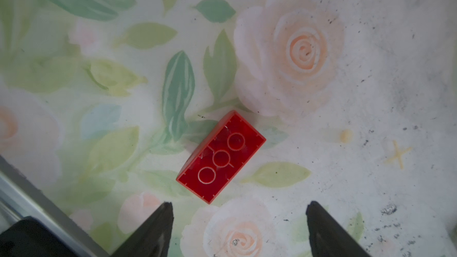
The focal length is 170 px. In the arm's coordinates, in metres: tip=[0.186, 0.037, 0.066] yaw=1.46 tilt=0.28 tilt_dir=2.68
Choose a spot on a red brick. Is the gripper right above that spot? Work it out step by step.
Red brick: at (221, 157)
Where the gripper would land: (237, 178)
Offset right in the image: about -0.011 m
Offset up in the image: about 0.016 m
Image right, in the arm's axes = (cos(yaw), sin(yaw)) = (cos(1.46), sin(1.46)) = (0.111, 0.994)
Image up, in the arm's axes = (-sin(yaw), cos(yaw)) = (-0.994, 0.111)
Move = offset right * image right + offset up * image up = -0.011 * (0.111, 0.994) + 0.016 * (-0.994, 0.111) = (-0.017, -0.009) m
Goal = tip + move = (0.186, 0.037) + (-0.017, -0.009) = (0.169, 0.028) m
Length of the move = sqrt((-0.017)^2 + (-0.009)^2) = 0.019 m
Lined up (within 0.02 m)? 0.019 < 0.02, so yes
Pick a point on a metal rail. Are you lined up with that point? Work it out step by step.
Metal rail: at (40, 198)
Where the gripper would land: (237, 178)
Offset right in the image: about -0.155 m
Offset up in the image: about -0.018 m
Image right, in the arm's axes = (cos(yaw), sin(yaw)) = (cos(1.46), sin(1.46)) = (0.111, 0.994)
Image up, in the arm's axes = (-sin(yaw), cos(yaw)) = (-0.994, 0.111)
Move = offset right * image right + offset up * image up = -0.155 * (0.111, 0.994) + (-0.018) * (-0.994, 0.111) = (0.001, -0.156) m
Goal = tip + move = (0.186, 0.037) + (0.001, -0.156) = (0.187, -0.119) m
Length of the move = sqrt(0.001^2 + (-0.156)^2) = 0.156 m
Lined up (within 0.02 m)? 0.156 >= 0.02, so no
